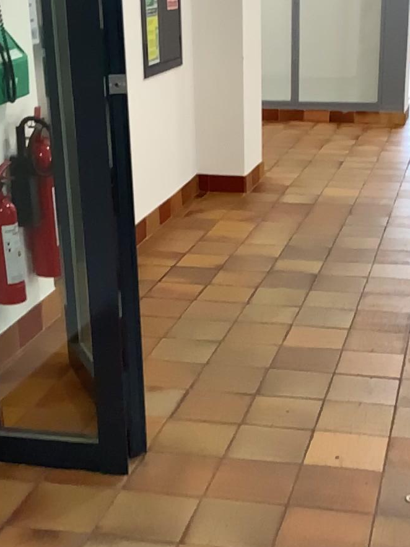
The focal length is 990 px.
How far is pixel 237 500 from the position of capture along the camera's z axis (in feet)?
9.20

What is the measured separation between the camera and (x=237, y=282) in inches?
184

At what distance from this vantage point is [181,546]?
258 centimetres

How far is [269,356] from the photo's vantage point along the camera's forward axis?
3.84 meters

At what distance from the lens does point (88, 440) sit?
3.11 m

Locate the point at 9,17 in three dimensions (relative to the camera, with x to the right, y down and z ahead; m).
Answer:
(-0.70, -0.92, 3.69)

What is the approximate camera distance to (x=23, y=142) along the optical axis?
378 cm

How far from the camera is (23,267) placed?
3841 mm

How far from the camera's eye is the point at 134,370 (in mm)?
3483

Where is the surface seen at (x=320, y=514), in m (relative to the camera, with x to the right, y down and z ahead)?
(0.32, 0.68, 2.72)

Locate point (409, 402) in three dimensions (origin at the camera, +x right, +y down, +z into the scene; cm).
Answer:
(71, 45, 339)

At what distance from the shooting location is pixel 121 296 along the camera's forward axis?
3470mm
